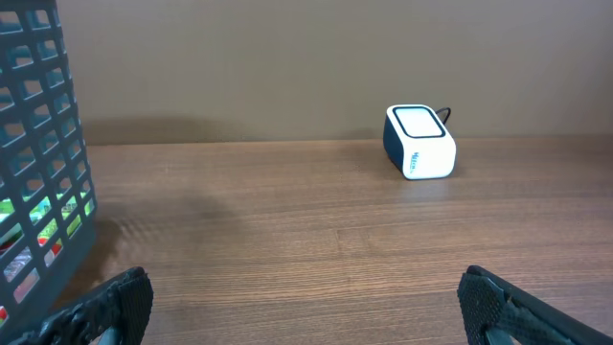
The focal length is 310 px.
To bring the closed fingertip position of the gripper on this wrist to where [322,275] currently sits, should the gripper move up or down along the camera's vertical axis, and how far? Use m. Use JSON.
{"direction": "down", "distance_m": 0.073}

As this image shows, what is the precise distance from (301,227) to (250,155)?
21.9 cm

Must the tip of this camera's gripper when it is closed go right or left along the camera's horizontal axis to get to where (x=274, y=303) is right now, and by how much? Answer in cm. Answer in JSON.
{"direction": "left", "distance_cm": 3.0}

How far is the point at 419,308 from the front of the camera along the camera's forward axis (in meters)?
0.291

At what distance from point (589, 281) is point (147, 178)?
0.581m

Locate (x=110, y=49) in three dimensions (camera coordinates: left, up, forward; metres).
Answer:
(0.333, 0.210, 0.522)

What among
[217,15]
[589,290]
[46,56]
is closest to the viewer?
[46,56]

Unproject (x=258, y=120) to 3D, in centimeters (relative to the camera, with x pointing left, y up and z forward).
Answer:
(9.6, 10.4, 60.9)

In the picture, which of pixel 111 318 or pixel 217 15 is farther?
pixel 217 15

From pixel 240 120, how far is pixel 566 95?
2.206ft

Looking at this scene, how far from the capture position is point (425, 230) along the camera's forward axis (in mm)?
392

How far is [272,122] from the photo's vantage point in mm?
613

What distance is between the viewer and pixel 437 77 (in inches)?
23.48

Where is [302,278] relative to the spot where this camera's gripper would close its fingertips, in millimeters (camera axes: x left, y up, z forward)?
(4, -75, 225)

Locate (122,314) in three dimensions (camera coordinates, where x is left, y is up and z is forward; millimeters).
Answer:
(48, -37, 81)

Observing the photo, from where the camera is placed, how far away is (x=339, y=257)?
1.142 feet

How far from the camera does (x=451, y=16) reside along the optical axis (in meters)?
0.544

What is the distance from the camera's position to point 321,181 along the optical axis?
0.490 meters

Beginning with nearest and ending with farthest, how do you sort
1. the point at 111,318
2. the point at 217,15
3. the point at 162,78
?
the point at 111,318
the point at 217,15
the point at 162,78

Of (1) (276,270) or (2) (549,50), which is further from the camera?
(2) (549,50)

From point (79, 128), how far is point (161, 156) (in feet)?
0.785

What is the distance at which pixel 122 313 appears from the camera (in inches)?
3.17

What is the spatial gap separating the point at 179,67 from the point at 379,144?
399 millimetres

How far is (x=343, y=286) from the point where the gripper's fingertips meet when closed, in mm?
235

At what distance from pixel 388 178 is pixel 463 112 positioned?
0.884 ft

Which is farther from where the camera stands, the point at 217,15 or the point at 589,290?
the point at 217,15

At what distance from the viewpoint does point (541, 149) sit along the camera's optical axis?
0.614 m
